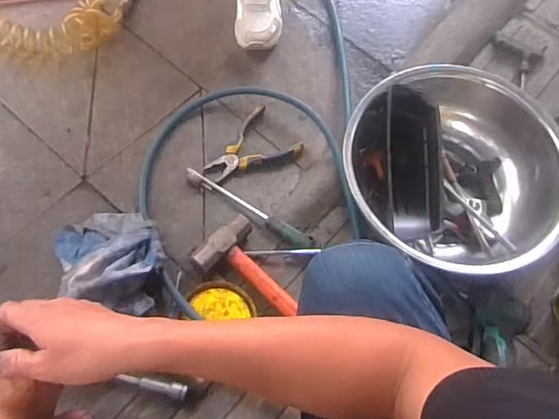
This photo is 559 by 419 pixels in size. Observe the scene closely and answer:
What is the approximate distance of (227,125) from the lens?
994 mm

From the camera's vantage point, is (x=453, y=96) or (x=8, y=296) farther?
(x=453, y=96)

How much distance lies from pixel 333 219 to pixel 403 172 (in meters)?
0.153

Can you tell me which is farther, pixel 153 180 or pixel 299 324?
pixel 153 180

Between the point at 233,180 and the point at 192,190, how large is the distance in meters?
0.079

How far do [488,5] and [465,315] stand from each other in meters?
0.675

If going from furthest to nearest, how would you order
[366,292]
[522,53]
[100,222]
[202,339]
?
[522,53] > [100,222] > [366,292] > [202,339]

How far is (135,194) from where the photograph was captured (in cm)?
89.6

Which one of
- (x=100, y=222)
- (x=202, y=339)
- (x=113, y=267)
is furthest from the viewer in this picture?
(x=100, y=222)

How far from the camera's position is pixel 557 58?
1.098m

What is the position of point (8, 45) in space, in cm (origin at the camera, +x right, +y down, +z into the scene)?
(-53.3, -32.2, 97.5)

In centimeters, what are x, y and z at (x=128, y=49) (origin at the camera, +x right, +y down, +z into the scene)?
(-31.1, -33.0, 103.5)

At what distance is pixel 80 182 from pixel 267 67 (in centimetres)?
44.2

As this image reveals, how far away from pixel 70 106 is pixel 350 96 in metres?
0.549

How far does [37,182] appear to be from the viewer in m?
0.885

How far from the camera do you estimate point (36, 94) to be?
95.8cm

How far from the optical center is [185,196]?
916 millimetres

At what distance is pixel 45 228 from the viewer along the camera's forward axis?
2.772ft

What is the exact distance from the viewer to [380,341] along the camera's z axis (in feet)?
1.352

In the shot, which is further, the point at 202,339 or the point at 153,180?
the point at 153,180

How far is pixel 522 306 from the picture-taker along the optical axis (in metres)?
0.867

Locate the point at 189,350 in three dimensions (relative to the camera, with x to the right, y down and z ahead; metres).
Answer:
(-0.072, 0.114, 0.408)

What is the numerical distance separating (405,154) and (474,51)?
1.094 ft
